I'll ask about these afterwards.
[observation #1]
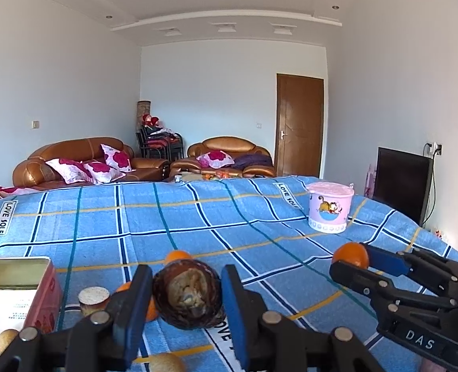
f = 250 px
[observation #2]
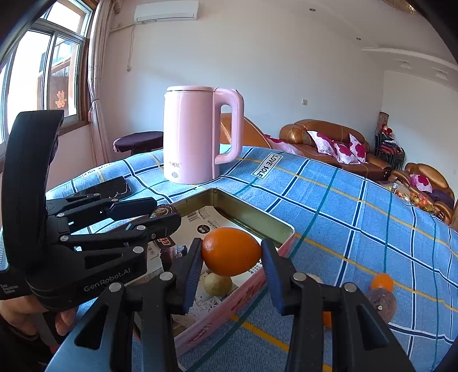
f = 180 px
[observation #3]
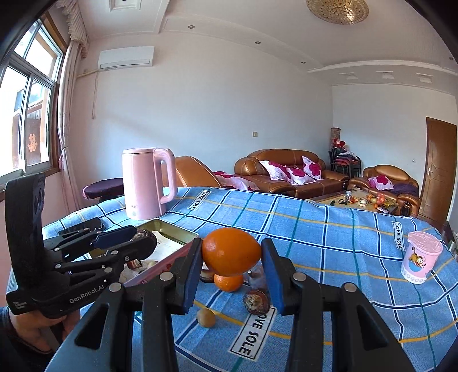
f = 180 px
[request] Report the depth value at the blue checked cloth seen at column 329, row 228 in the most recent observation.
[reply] Approximately 384 mm.
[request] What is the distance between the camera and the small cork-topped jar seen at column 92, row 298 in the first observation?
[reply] Depth: 176 mm.
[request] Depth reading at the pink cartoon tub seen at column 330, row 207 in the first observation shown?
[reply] Maybe 439 mm.
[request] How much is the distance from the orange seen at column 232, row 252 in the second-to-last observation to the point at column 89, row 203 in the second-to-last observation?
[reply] Roughly 141 mm in a straight line.
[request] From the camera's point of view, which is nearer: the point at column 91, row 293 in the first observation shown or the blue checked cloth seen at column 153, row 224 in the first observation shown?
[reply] The point at column 91, row 293 in the first observation shown is closer to the camera.
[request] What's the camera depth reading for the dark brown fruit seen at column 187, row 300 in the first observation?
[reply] Looks like 103 mm.
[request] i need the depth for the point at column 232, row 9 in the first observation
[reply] It's about 2999 mm away.
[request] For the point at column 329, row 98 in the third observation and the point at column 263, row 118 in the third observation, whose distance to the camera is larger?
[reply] It's the point at column 329, row 98 in the third observation.
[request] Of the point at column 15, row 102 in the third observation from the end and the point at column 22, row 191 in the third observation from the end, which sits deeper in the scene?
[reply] the point at column 15, row 102 in the third observation from the end
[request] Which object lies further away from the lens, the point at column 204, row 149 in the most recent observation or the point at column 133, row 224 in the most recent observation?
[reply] The point at column 204, row 149 in the most recent observation lies farther out.
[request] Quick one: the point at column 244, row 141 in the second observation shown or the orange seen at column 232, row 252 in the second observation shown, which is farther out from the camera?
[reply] The point at column 244, row 141 in the second observation shown sits farther back.
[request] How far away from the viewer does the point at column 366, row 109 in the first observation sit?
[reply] It's roughly 2935 mm from the lens.
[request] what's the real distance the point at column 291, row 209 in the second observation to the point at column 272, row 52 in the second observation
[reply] 2543 mm or so.
